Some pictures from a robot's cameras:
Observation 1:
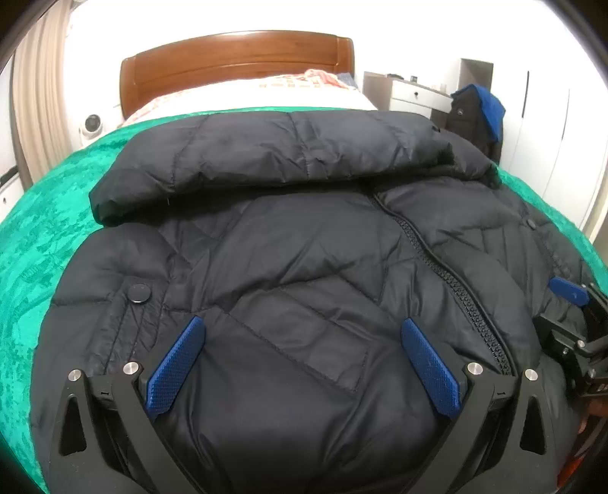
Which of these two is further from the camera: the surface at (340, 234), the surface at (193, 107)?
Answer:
The surface at (193, 107).
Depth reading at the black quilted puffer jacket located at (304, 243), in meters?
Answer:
0.129 m.
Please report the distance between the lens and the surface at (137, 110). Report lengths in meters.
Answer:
1.253 m.
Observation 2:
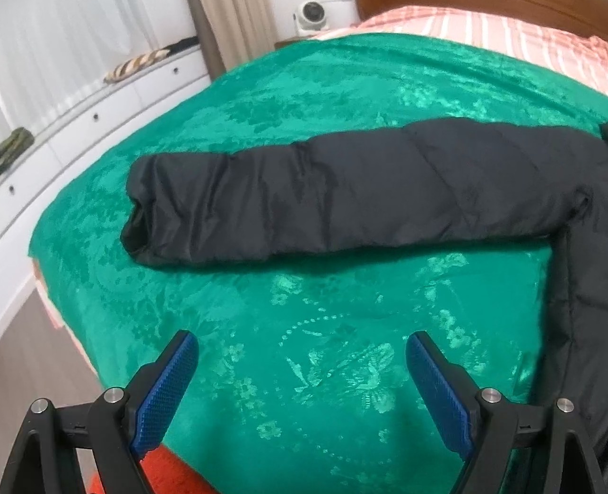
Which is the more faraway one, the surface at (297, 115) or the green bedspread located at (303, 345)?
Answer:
The surface at (297, 115).
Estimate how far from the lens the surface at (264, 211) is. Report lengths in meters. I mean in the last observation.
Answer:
0.224 m.
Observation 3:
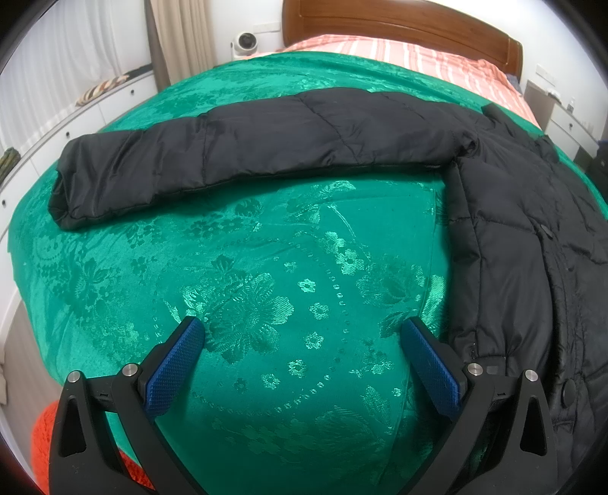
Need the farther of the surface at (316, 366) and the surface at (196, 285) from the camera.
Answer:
The surface at (196, 285).
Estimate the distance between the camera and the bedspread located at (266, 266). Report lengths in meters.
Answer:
0.123 m.
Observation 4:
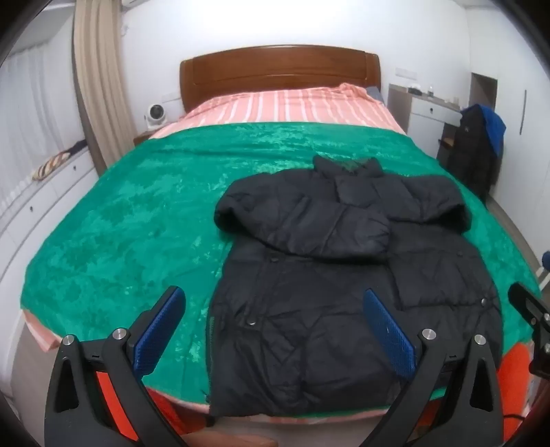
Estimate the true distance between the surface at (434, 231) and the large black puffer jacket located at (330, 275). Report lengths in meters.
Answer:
0.278 m.
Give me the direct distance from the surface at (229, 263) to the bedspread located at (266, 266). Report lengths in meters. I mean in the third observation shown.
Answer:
0.021 m.
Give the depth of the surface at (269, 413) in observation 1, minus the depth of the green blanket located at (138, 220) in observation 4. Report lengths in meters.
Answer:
-0.428 m.
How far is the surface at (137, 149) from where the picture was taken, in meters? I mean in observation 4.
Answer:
1.079 m.
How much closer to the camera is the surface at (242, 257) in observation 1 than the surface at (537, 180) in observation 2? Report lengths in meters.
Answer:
0.068 m.
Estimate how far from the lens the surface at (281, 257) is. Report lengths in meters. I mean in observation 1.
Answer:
0.122 m.
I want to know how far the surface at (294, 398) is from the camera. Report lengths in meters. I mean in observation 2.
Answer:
0.152 m.
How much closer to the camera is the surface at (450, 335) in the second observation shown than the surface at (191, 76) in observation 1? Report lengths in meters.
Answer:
1.064 m.
